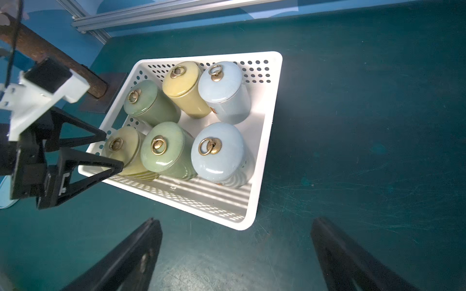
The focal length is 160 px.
<question>Sideways move to line up with the olive-yellow canister near column 121, row 148, please.</question>
<answer>Left by 19.3cm</answer>
<question>How far off are the gripper fingertips from the white perforated basket near column 267, row 141?</question>
<answer>14.7cm</answer>
<question>How far in front of the end effector tip, along its axis, is the olive-yellow canister near column 121, row 148?</question>
<answer>17.8cm</answer>
